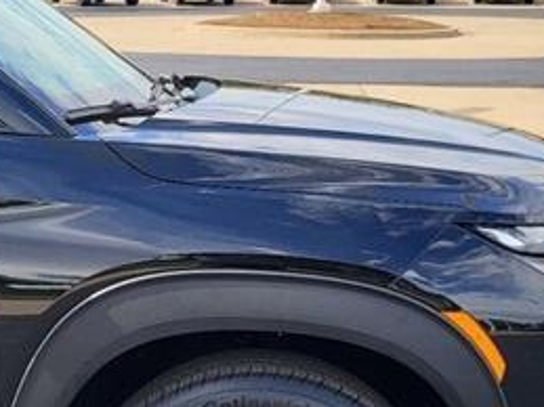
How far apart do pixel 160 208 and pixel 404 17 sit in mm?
29439

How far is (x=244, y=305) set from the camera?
2.84m

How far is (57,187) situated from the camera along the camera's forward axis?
113 inches

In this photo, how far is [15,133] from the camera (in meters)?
2.93

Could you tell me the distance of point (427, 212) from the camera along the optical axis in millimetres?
2947

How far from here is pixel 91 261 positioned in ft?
9.30

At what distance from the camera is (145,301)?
9.28 feet

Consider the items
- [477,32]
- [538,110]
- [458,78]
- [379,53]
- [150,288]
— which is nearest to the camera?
[150,288]

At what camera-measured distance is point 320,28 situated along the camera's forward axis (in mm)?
27858

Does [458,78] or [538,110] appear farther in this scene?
[458,78]

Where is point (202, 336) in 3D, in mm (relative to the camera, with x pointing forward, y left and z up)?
(2948, 155, -298)

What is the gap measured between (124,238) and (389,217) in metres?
0.58

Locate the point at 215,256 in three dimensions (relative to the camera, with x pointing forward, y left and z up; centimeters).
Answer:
(285, 12, -12)

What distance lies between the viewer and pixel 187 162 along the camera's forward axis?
9.67 feet

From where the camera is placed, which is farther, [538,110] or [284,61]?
[284,61]

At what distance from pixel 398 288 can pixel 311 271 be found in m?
0.19

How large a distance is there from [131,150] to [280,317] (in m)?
0.51

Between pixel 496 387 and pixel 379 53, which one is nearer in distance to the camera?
pixel 496 387

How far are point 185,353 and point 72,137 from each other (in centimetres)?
55

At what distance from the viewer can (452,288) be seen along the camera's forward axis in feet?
9.46

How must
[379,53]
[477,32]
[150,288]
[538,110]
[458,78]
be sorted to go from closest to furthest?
1. [150,288]
2. [538,110]
3. [458,78]
4. [379,53]
5. [477,32]

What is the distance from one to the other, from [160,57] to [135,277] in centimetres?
1925

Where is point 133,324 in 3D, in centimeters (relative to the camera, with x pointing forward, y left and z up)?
(283, 30, -26)
